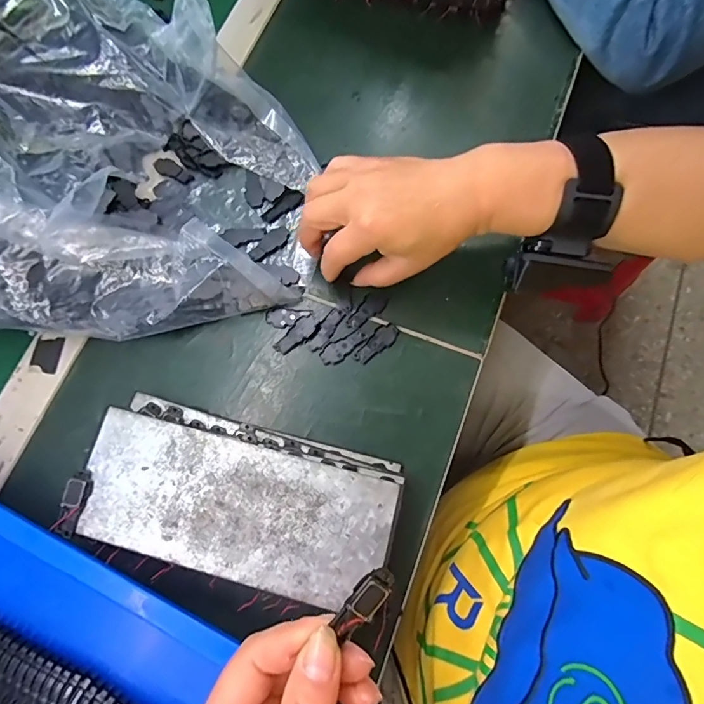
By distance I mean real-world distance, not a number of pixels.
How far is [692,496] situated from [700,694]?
0.08m

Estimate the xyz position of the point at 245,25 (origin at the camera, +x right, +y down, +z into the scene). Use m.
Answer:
(-0.107, -0.326, 0.442)

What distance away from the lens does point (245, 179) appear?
1.270ft

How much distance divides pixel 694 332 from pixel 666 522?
3.776 ft

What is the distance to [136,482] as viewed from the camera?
285mm

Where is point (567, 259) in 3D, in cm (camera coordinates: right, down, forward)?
(14.6, -6.2, 30.3)

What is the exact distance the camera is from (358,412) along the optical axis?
1.088 ft

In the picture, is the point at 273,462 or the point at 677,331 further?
the point at 677,331

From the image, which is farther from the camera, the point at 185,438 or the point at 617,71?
the point at 617,71

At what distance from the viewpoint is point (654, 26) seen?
370mm

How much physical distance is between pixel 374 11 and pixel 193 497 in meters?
0.47

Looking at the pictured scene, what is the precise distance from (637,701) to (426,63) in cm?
48.2

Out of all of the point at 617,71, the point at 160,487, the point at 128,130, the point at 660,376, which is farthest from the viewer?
the point at 660,376

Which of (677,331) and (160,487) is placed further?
(677,331)

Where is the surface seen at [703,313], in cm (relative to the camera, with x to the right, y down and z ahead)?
(86.5, -9.5, 110.6)

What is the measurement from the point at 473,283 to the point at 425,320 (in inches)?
1.92

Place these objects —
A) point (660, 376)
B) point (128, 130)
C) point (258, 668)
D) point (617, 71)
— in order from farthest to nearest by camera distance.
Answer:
point (660, 376)
point (617, 71)
point (128, 130)
point (258, 668)

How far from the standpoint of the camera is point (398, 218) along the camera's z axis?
28.4 cm

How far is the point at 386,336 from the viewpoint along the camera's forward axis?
34.5 centimetres

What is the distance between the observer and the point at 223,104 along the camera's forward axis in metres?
0.40

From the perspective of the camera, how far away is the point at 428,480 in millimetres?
319

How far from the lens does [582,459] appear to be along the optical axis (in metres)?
0.43

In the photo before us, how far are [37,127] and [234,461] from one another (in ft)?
0.96
